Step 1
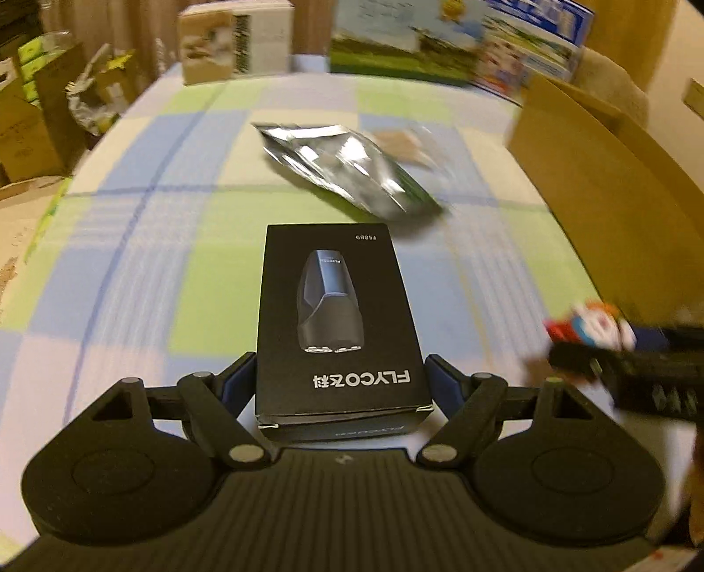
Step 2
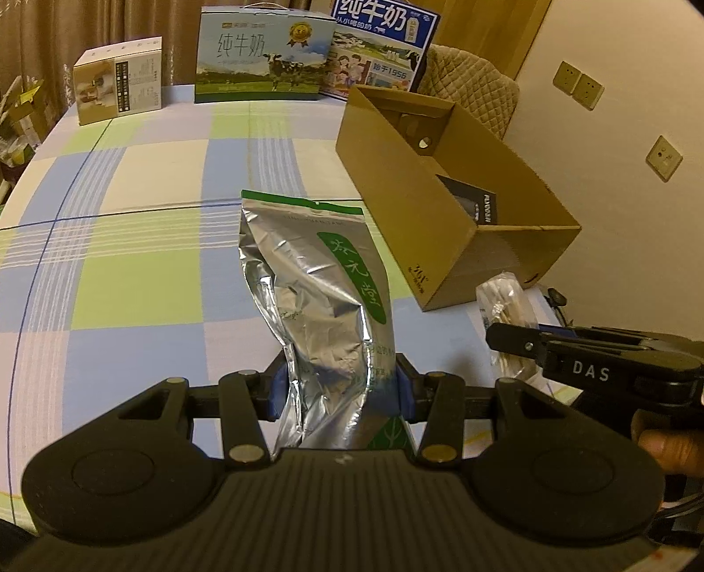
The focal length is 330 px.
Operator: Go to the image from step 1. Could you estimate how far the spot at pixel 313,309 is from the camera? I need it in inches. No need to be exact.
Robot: 6 inches
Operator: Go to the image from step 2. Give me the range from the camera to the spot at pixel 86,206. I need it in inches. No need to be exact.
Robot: 13 inches
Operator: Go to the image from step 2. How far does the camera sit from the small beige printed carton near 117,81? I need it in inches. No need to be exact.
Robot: 15 inches
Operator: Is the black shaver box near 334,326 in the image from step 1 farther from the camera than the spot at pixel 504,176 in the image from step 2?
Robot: No
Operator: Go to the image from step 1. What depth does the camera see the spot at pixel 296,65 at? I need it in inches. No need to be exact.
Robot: 19 inches
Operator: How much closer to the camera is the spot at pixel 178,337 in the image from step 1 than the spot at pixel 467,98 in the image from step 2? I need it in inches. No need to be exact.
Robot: 23 inches
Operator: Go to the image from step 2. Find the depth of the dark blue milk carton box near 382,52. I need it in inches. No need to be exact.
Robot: 23 inches
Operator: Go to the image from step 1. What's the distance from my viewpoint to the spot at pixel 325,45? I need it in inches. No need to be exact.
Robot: 44 inches
